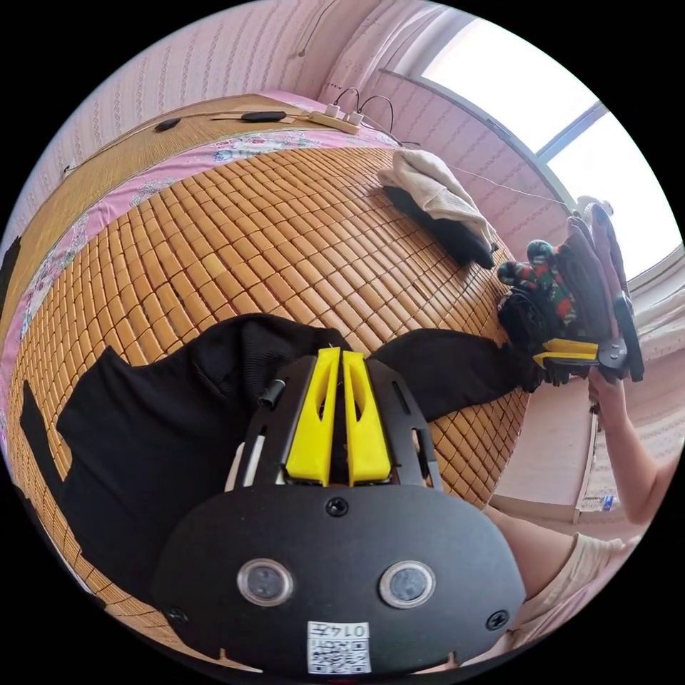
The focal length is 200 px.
> how far away is the spot at pixel (178, 378) from the spot at pixel (465, 481)
In cm, please.
~47.6 cm
> From the camera's point of view, which is nearer: the spot at pixel (372, 300) or the spot at pixel (378, 506)?
It's the spot at pixel (378, 506).
> Any idea how far the spot at pixel (316, 287) is from the spot at pixel (372, 300)? In cm, please.
They're about 9.1 cm apart.
> i need the depth for the spot at pixel (297, 195)
In cm, please.
That's 31.9 cm.
